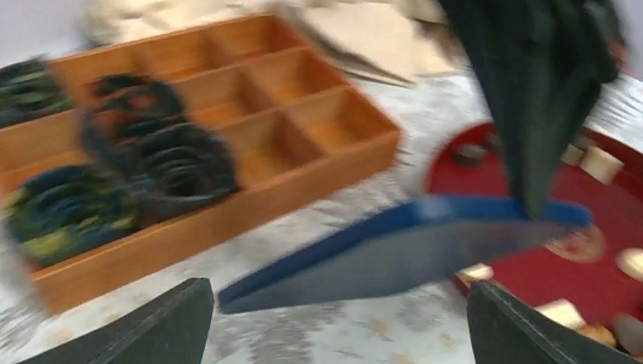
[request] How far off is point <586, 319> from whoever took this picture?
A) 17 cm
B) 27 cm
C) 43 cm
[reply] C
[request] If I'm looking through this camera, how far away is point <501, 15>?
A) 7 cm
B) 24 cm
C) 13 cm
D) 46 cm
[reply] B
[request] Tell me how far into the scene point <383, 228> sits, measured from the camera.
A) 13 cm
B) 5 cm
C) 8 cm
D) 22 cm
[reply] D
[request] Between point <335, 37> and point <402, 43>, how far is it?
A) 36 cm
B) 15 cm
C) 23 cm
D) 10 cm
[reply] D
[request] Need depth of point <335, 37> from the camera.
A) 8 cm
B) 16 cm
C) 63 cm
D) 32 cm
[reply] C
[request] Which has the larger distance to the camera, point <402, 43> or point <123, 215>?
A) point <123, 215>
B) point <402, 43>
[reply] B
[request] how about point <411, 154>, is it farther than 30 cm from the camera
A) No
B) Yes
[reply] B
